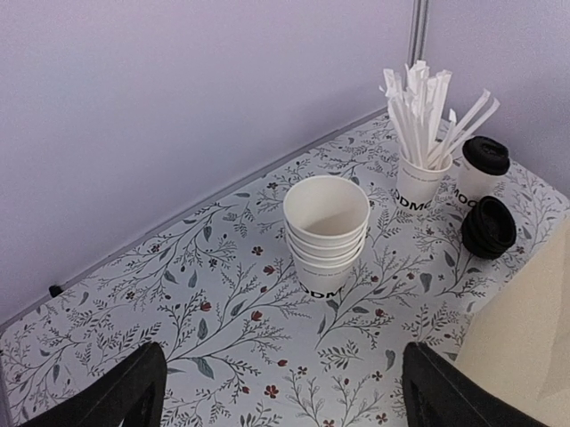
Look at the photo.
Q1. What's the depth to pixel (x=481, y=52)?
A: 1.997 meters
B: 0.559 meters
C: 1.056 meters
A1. B

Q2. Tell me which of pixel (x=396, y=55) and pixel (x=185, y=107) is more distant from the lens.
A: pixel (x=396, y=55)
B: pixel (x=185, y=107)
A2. A

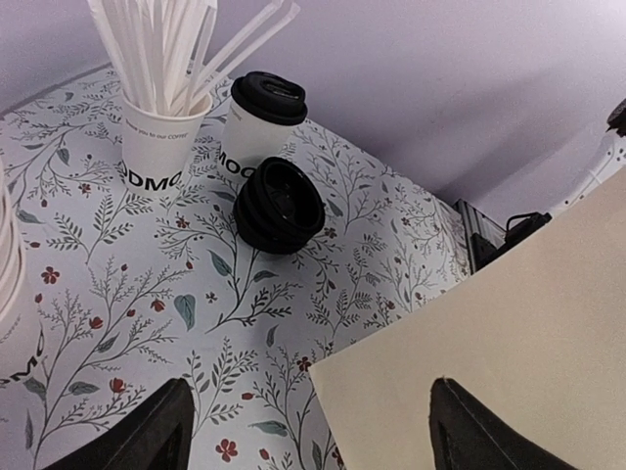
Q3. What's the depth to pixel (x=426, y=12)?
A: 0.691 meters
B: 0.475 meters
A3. B

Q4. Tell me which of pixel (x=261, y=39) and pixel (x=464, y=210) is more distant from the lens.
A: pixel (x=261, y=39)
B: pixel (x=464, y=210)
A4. B

